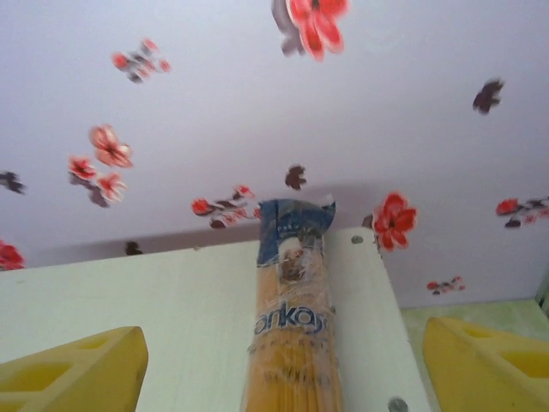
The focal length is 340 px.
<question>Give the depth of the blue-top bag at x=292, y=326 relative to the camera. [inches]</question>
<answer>9.2 in.</answer>
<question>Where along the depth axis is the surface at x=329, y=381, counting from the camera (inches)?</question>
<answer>8.2 in.</answer>
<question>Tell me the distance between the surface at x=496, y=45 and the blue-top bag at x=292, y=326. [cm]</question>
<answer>39.0 cm.</answer>
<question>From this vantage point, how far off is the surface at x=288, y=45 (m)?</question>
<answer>0.395 m.</answer>
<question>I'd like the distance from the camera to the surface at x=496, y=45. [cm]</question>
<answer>38.0 cm.</answer>
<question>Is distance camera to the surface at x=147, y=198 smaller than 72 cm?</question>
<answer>Yes.</answer>
